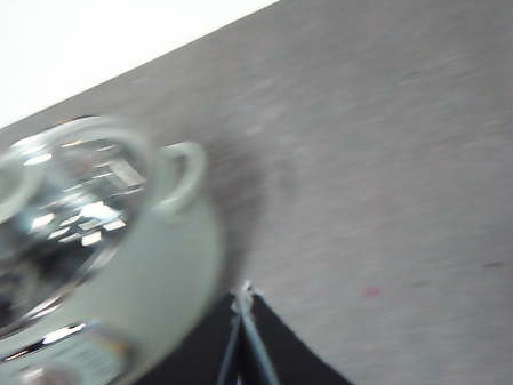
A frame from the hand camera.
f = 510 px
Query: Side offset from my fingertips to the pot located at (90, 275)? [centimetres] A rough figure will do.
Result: 11 to the left
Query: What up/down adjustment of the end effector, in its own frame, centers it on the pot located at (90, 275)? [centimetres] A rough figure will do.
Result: 10 down
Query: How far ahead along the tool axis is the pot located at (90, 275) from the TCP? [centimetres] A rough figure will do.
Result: 20
